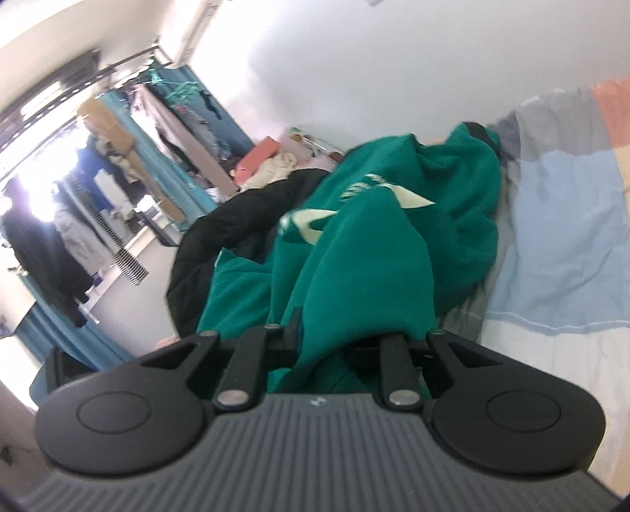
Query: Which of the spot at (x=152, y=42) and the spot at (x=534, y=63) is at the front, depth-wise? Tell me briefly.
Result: Closer: the spot at (x=534, y=63)
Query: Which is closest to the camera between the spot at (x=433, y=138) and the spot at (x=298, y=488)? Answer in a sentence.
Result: The nearer one is the spot at (x=298, y=488).
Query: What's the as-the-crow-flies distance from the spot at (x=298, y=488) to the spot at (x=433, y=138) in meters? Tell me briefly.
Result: ~1.725 m
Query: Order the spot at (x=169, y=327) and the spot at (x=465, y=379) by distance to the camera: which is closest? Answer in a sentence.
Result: The spot at (x=465, y=379) is nearer the lens.
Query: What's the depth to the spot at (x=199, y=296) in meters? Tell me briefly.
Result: Close to 0.602 m.
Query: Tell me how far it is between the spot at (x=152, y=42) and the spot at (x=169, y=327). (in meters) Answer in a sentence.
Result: It comes to 2.540 m.
